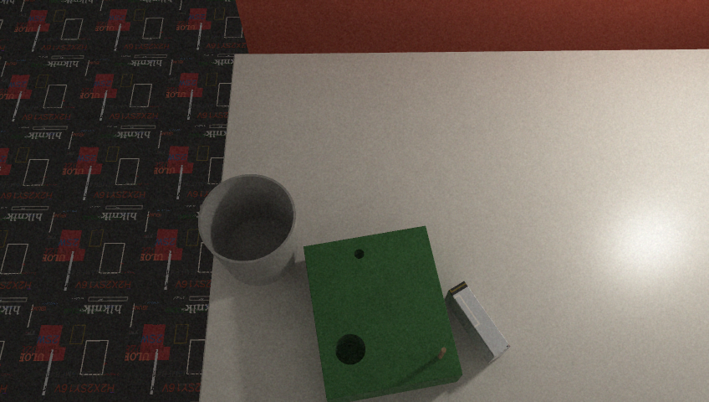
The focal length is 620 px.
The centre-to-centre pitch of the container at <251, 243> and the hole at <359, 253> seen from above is 12.4 centimetres.
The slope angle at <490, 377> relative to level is 0°.
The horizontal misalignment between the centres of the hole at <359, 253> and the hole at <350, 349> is 11.0 centimetres.
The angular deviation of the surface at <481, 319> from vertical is 90°.
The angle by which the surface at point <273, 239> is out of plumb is 90°.
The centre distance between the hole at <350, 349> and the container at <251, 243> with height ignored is 17.3 centimetres.
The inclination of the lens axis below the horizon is 64°.
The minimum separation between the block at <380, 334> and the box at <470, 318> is 0.9 centimetres.
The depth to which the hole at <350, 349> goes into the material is 3.3 centimetres.
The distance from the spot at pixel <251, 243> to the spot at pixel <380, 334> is 20.5 centimetres.
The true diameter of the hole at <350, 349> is 3.3 centimetres.
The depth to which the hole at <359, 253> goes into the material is 1.2 centimetres.
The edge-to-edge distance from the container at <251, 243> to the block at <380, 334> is 0.9 centimetres.
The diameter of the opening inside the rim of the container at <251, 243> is 10.2 centimetres.
